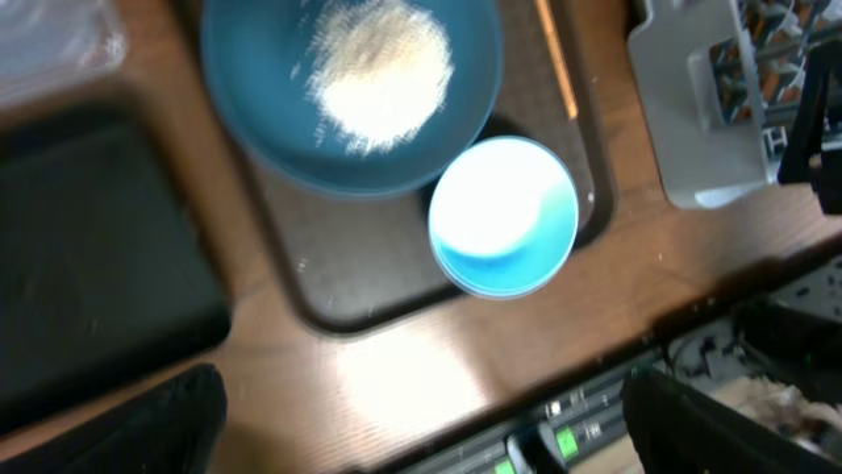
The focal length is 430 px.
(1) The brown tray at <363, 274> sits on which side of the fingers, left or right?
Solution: left
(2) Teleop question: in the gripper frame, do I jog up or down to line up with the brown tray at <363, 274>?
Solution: down
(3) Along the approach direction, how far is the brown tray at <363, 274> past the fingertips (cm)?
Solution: 23.8
